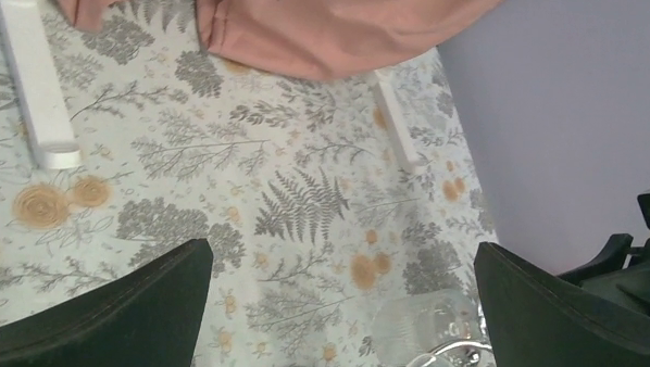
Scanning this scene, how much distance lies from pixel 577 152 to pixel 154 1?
2.402ft

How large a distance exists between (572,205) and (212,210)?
66.6 cm

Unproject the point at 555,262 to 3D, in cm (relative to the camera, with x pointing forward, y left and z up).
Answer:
(85.9, -44.0, -15.0)

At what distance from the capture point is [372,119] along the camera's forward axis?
0.74m

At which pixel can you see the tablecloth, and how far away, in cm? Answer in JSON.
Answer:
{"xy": [214, 141], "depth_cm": 53.5}

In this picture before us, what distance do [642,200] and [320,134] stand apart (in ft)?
1.29

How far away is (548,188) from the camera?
0.87 m

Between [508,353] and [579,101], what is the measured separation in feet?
2.78

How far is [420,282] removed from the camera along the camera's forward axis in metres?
0.68

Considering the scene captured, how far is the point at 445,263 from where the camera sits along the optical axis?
28.88 inches

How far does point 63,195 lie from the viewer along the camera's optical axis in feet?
1.36

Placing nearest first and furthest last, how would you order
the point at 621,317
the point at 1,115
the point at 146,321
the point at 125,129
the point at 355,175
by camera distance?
the point at 621,317 → the point at 146,321 → the point at 1,115 → the point at 125,129 → the point at 355,175

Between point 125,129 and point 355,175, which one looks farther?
point 355,175

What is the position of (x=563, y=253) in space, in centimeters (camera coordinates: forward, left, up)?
(84.9, -44.9, -13.2)

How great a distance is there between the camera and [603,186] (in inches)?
31.36

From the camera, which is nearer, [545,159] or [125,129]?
[125,129]

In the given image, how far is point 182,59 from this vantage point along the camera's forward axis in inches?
21.48

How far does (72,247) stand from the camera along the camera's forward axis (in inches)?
15.93
